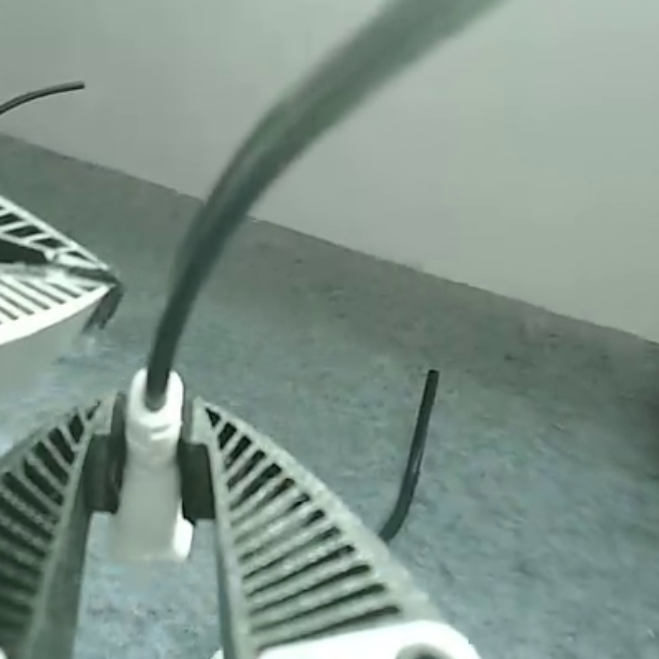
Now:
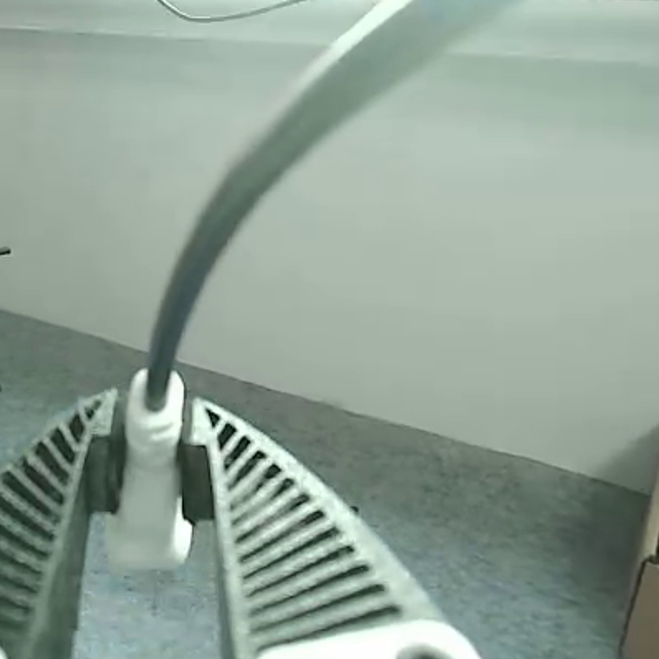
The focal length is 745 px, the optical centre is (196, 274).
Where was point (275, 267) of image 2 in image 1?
[360, 118]
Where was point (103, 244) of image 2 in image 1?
[174, 88]
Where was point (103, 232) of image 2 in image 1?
[175, 75]
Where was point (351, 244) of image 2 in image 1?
[448, 93]
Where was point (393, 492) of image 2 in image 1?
[470, 357]
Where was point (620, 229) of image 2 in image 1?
out of view
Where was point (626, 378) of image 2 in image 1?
out of view
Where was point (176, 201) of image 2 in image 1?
[255, 41]
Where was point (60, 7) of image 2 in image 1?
out of view
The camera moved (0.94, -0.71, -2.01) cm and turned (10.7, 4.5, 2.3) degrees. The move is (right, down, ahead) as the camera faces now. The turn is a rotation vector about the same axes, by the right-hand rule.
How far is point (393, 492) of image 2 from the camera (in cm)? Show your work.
Same point in image 1: (470, 357)
Lens distortion: small
With the camera's turn undone = (470, 357) rotated by (-10.7, -4.5, -2.3) degrees = (420, 488)
Disparity in x = 420 - 393 = 27 px
Pixels from centre = 420 - 196 = 224 px
Depth = (focal length * move right - pixels from centre * move ahead) / disparity = (745 * 0.94 - 224 * (-2.01)) / 27 = (700.3 - (-450.24)) / 27 = 1150.54 / 27 = 42.6 cm
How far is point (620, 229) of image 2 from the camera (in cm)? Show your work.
Same point in image 1: out of view, so can't triangulate
Estimated depth ~ 40.2 cm
